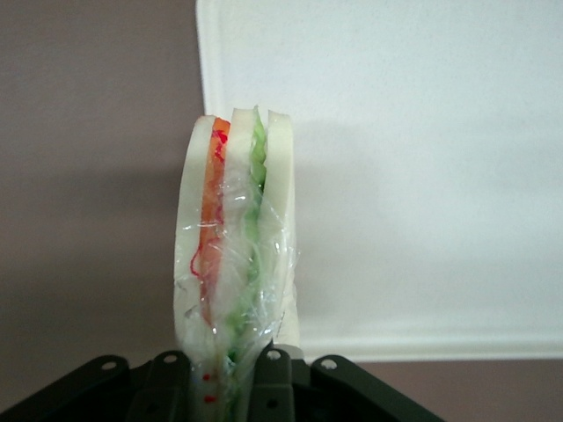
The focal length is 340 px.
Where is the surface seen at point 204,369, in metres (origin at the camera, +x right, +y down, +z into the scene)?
(-0.025, 0.049, 0.109)

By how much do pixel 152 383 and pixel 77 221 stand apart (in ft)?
0.619

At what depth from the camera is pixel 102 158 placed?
0.231 m

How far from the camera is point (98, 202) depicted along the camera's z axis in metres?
0.239

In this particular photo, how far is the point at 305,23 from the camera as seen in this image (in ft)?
0.669

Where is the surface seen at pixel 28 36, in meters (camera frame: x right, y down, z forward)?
(-0.159, -0.112, 0.212)

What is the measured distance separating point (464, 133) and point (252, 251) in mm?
174

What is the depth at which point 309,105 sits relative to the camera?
216 mm

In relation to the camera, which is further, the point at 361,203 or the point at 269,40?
the point at 361,203

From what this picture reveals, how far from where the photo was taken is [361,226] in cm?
23.6

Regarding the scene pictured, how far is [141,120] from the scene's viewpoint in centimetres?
22.4

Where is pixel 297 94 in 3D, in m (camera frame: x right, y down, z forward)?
(0.009, -0.076, 0.214)

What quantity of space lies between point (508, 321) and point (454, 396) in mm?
76

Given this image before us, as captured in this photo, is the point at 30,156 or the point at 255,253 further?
the point at 30,156

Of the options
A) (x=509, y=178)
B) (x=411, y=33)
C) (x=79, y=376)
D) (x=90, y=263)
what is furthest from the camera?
(x=90, y=263)

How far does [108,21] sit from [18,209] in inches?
5.72

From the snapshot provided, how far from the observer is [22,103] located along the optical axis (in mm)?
223

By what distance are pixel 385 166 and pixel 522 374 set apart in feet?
0.662

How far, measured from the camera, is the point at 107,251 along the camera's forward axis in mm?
249

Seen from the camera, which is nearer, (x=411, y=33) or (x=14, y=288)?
(x=411, y=33)

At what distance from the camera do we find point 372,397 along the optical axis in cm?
9.5

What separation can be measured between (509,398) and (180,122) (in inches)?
12.88

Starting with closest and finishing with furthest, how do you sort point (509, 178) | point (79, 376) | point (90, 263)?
point (79, 376), point (509, 178), point (90, 263)
